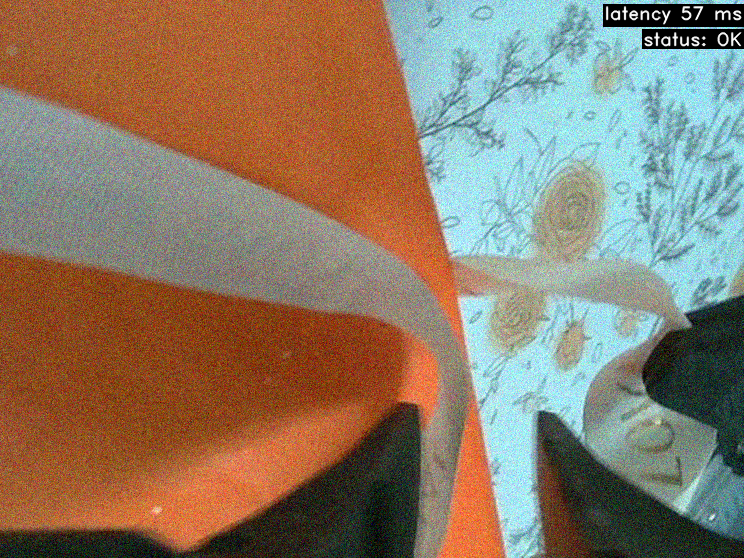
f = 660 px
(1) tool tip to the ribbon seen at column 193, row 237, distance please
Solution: 72mm.
